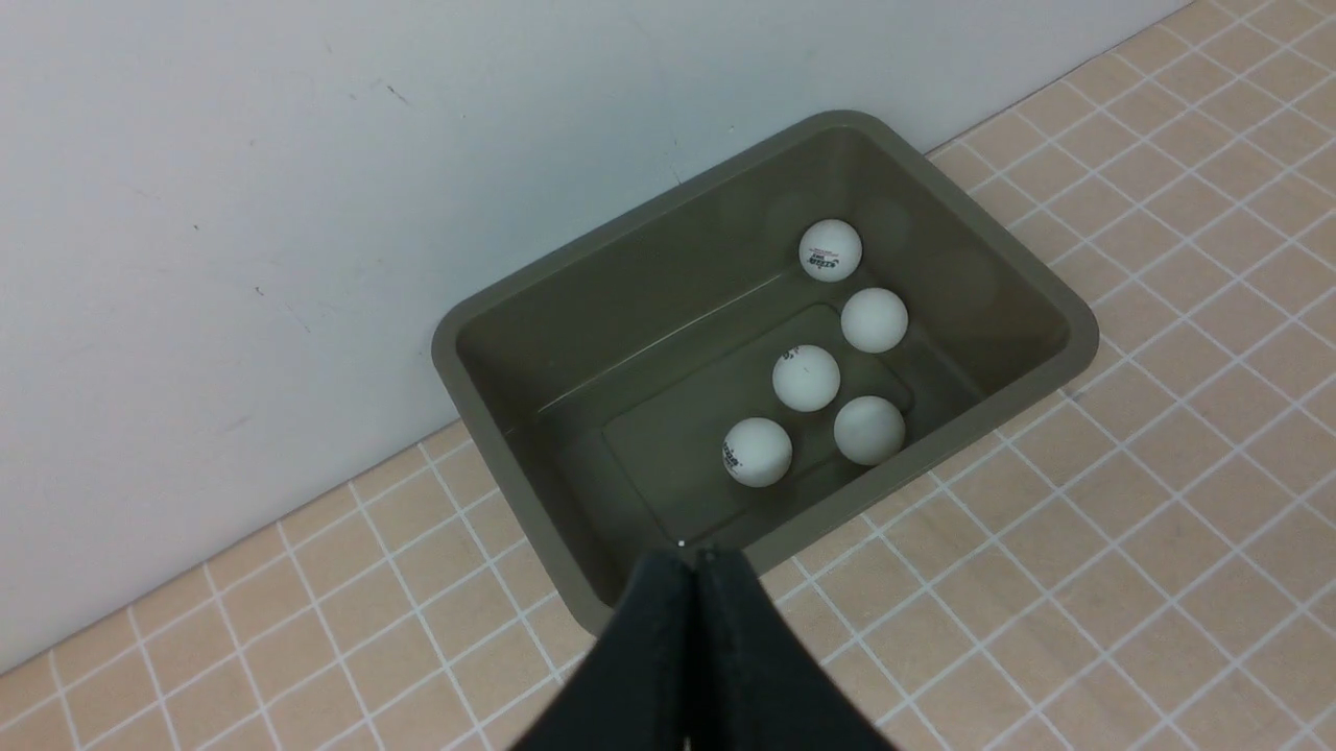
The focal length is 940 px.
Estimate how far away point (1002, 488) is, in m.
0.536
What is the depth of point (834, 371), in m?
0.550
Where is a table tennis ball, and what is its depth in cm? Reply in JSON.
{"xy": [758, 446], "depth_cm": 53.1}
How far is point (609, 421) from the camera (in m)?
0.589
